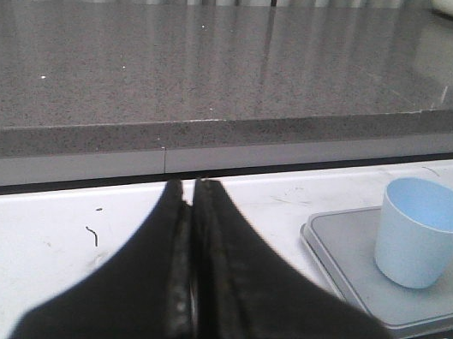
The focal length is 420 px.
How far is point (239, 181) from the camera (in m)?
0.596
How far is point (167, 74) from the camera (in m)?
0.683
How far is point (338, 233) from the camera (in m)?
0.459
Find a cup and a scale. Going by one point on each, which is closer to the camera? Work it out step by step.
Cup: at (420, 253), depth ≈ 37.0 cm
Scale: at (338, 238), depth ≈ 45.3 cm
Depths: 37.0 < 45.3
Answer: cup
